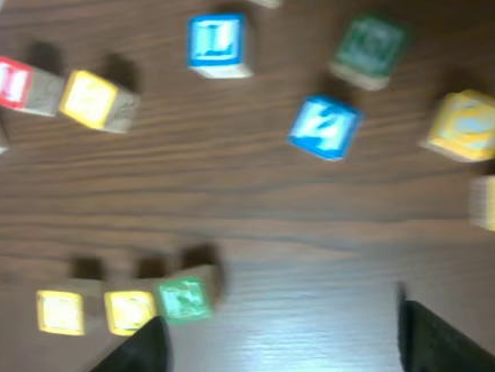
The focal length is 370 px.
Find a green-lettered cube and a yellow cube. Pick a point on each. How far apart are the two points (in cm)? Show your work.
Green-lettered cube: pixel (374, 45), depth: about 20.4 cm
Yellow cube: pixel (58, 303), depth: about 25.6 cm
Offset across the image: about 25.8 cm
Depth offset = 25.6 - 20.4 = 5.2 cm
Straight-line distance = sqrt(offset across the image^2 + depth offset^2) = sqrt(25.8^2 + 5.2^2) = 26.3 cm
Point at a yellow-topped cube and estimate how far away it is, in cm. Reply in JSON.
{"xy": [476, 119], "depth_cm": 19.9}
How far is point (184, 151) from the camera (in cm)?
26.1
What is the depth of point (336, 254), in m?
0.25
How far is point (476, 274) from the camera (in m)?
0.23
